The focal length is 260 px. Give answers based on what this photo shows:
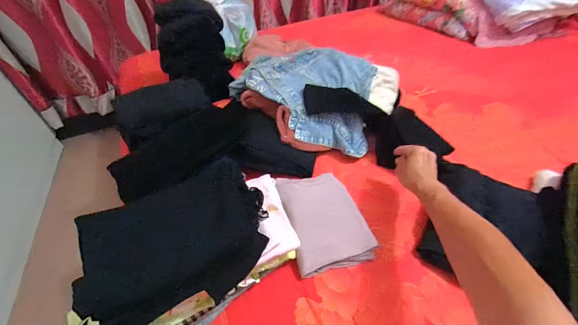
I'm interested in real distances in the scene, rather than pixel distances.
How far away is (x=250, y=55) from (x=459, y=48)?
0.87m

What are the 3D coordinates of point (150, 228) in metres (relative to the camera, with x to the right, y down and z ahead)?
(-0.207, 0.100, 0.388)

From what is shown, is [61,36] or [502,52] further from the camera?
[61,36]

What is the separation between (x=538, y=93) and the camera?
0.82 meters

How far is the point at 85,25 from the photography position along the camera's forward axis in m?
1.24

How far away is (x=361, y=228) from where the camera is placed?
0.48 m

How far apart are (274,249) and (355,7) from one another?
1894 millimetres

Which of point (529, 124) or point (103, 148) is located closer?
point (529, 124)

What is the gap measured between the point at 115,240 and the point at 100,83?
137.9 centimetres

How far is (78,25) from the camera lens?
48.25 inches

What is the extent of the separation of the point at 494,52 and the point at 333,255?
1.09m

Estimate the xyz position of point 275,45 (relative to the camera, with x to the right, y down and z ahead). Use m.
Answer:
(-0.060, -0.510, 1.126)

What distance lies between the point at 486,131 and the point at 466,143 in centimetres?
10.9

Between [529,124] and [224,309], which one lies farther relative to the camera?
[529,124]

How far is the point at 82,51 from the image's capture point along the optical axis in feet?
4.13

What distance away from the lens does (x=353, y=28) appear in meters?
1.33

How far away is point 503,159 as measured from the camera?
2.141 ft

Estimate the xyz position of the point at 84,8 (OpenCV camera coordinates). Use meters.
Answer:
(-0.957, -0.724, 1.215)

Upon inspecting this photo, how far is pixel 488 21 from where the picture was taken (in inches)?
45.17

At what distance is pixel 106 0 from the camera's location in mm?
1237

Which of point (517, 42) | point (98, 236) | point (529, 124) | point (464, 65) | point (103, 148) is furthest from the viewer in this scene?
point (103, 148)

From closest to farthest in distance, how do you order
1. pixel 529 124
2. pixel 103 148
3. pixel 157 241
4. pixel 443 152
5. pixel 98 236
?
pixel 98 236 < pixel 157 241 < pixel 443 152 < pixel 529 124 < pixel 103 148

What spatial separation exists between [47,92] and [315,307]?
1.59 metres
